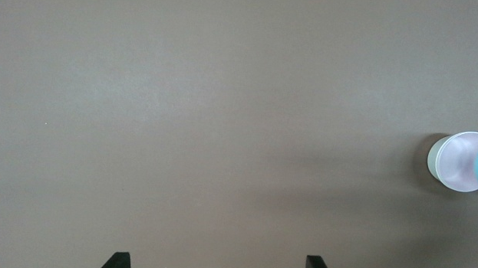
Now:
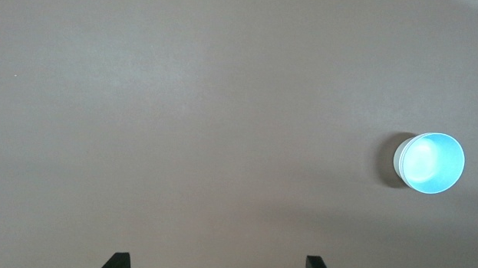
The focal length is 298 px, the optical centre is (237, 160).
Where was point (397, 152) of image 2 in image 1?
[430, 154]
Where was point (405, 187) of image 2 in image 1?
[442, 187]
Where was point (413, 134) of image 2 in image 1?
[446, 134]
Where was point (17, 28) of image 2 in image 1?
[44, 73]
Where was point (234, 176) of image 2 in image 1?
[270, 194]
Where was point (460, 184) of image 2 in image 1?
out of view
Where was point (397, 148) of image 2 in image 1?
[431, 149]
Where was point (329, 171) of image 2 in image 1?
[364, 180]
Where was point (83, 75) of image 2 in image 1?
[111, 111]
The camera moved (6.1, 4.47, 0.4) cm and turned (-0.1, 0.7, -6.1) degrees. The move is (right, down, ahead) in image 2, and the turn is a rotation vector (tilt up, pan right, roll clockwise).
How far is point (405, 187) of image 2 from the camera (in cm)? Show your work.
Match in image 1: (442, 187)
Lens distortion: small
With the camera's turn undone = (442, 187) rotated by (0.1, -0.7, 6.1) degrees = (433, 208)
Disparity in x = 433 - 405 = 28 px
Pixels from centre = 433 - 237 = 196 px
Depth = (focal length * move right - pixels from centre * move ahead) / disparity = (298 * 6.1 - 196 * 0.4) / 28 = (1817.8 - 78.4) / 28 = 1739.4 / 28 = 62.1 cm
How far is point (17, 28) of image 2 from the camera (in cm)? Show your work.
Match in image 1: (44, 73)
Lens distortion: small
With the camera's turn undone = (44, 73) rotated by (0.1, -0.7, 6.1) degrees = (49, 51)
Disparity in x = 49 - 17 = 32 px
Pixels from centre = 49 - 237 = -188 px
Depth = (focal length * move right - pixels from centre * move ahead) / disparity = (298 * 6.1 - (-188) * 0.4) / 32 = (1817.8 - (-75.2)) / 32 = 1893 / 32 = 59.2 cm
